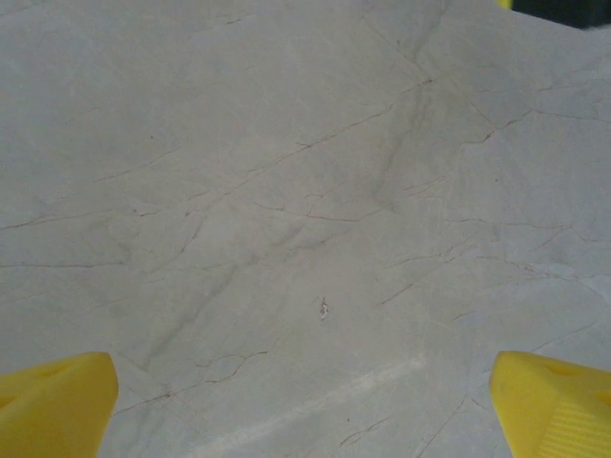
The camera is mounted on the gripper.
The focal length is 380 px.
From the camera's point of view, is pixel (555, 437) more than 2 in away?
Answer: yes
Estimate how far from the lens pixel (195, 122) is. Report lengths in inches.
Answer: 7.7 in, roughly.
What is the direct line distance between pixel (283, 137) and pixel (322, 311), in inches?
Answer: Looks like 3.9 in.
